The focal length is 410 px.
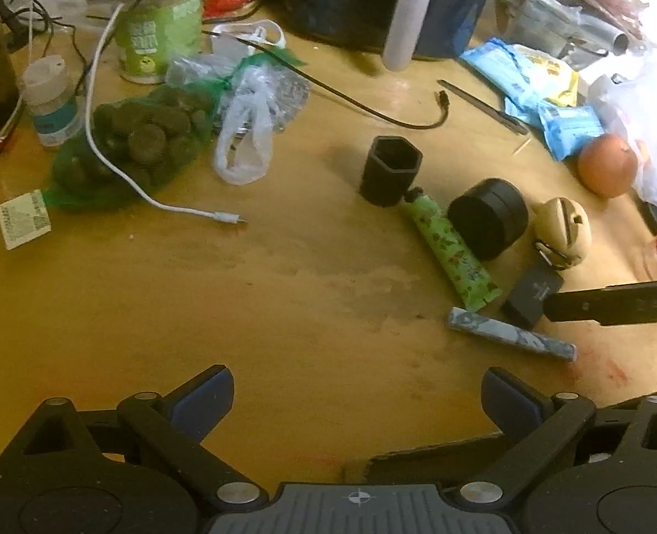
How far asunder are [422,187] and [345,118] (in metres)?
0.100

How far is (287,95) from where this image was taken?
34.7 centimetres

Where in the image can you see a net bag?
[140, 145]

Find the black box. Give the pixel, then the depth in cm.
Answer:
(530,292), 28.4 cm

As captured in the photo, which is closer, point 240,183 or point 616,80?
point 240,183

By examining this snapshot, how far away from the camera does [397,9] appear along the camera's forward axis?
1.093ft

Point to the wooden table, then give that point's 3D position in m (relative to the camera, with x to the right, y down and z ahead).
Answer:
[195,295], at (-0.084, 0.018, 0.253)

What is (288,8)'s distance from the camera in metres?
0.419

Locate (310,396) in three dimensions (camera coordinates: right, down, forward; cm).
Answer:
(-1.1, 7.6, 23.4)

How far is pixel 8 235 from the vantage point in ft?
0.726

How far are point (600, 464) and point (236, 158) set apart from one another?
297 millimetres

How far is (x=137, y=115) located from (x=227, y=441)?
228 millimetres

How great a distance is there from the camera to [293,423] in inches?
8.79

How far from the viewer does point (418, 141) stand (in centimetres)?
36.8

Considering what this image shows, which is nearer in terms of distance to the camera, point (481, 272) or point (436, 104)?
point (481, 272)

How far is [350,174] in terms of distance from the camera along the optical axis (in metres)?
0.329

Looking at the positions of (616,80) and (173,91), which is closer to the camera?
(173,91)

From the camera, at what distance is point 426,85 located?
1.395 feet

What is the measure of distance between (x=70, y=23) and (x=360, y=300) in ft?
1.698

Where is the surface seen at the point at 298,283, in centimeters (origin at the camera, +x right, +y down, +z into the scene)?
(-2.0, 1.1, 27.0)
